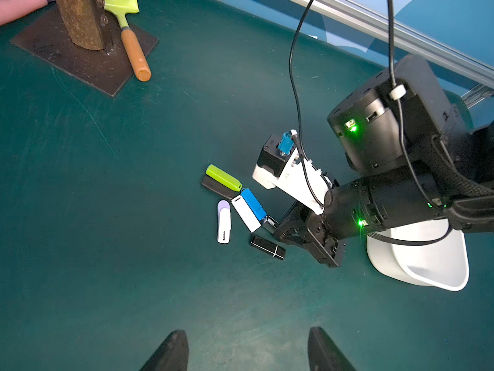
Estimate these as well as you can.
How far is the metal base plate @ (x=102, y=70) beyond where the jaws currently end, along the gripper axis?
12.1 in
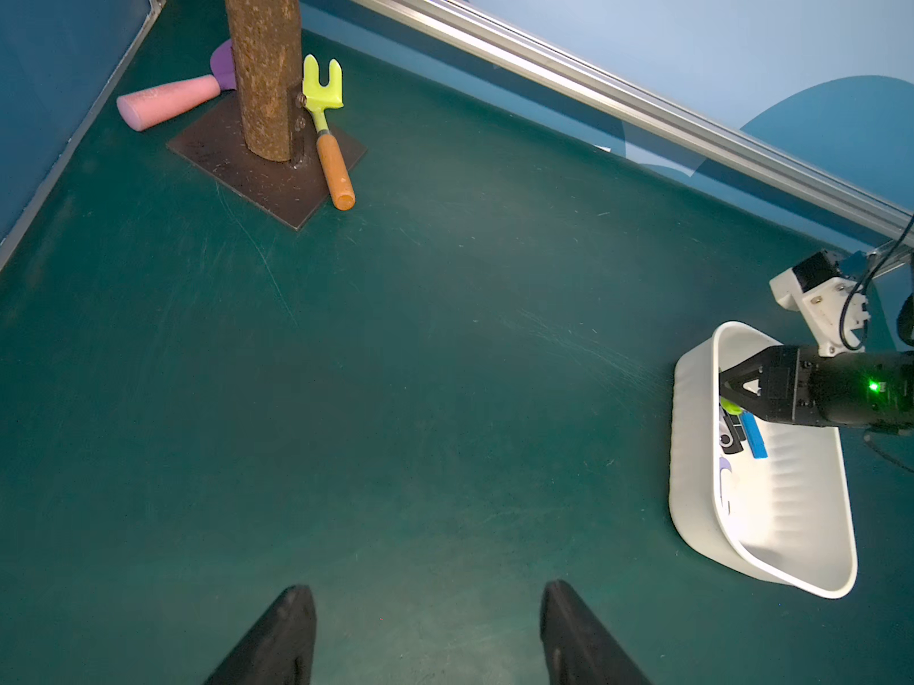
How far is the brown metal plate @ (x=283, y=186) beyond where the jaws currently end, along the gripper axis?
13.7 in
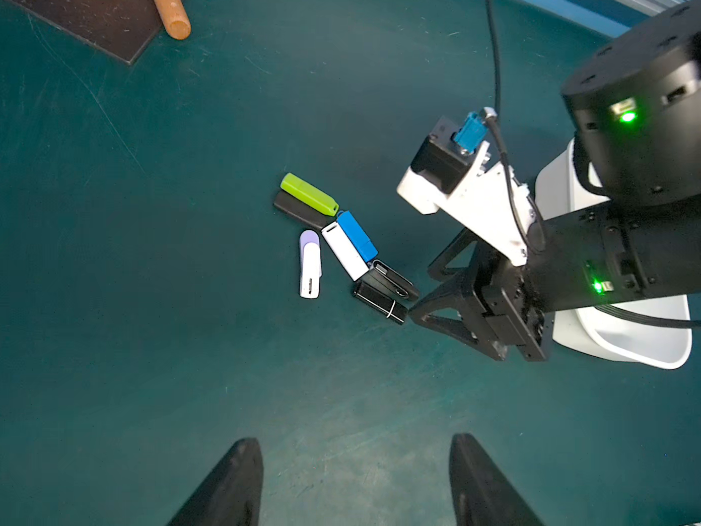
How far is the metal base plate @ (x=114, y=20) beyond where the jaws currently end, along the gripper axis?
11.9 in
